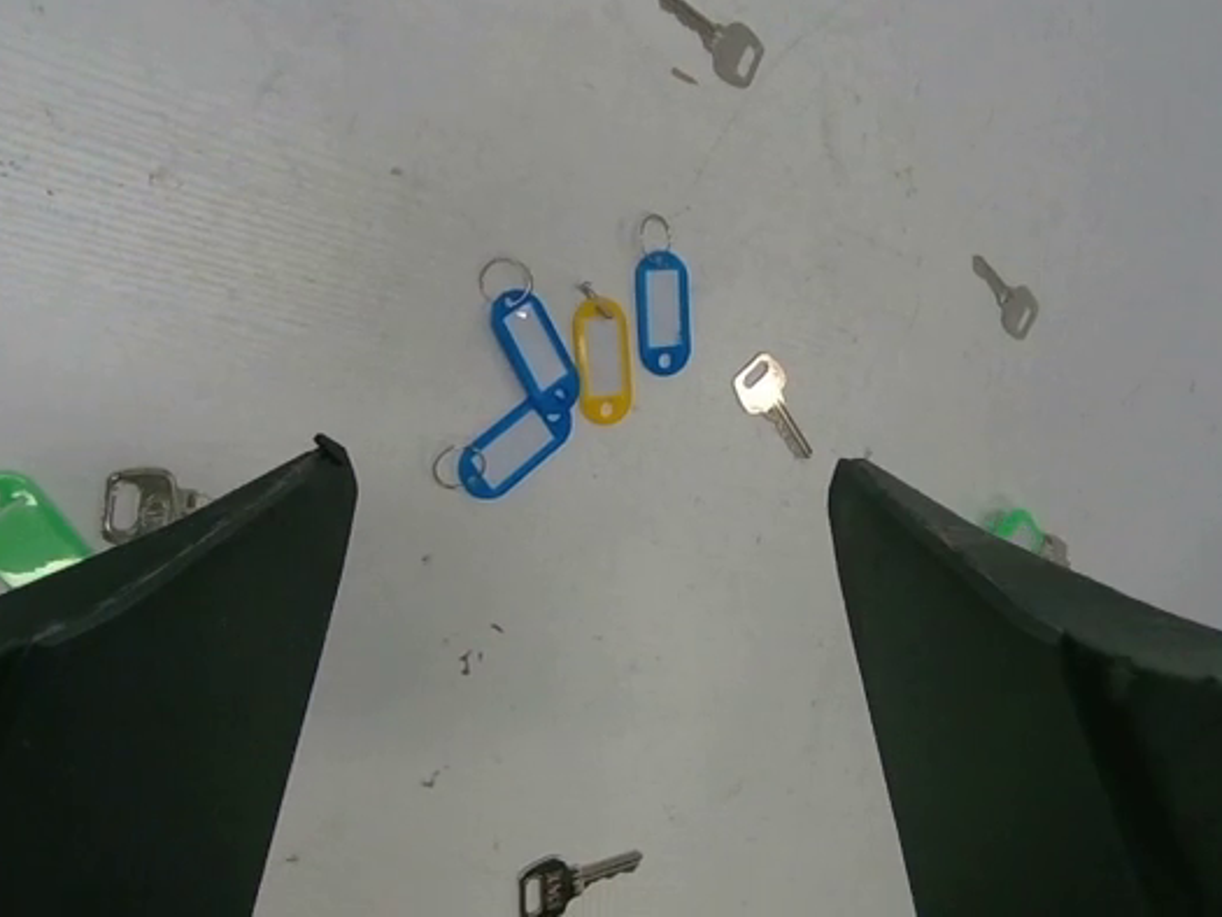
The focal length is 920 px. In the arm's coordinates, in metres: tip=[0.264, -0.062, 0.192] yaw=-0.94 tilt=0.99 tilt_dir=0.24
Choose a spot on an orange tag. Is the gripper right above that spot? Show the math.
Orange tag: at (604, 361)
Going straight down, the gripper lands at: (341, 416)
Gap right in the picture ~ 0.098 m
Gap up in the picture ~ 0.019 m
Picture right, in the arm's axes = (cos(yaw), sin(yaw)) = (cos(-0.94), sin(-0.94)) = (0.590, -0.808)
Picture up, in the arm's axes = (-sin(yaw), cos(yaw)) = (0.808, 0.590)
Move = gap right * picture right + gap up * picture up = 0.098 * (0.590, -0.808) + 0.019 * (0.808, 0.590) = (0.073, -0.068) m
Target = tip + move = (0.264, -0.062) + (0.073, -0.068) = (0.337, -0.130) m
Length of the move = sqrt(0.073**2 + (-0.068)**2) = 0.100 m
Lined up (within 0.02 m)? 0.100 >= 0.02, so no
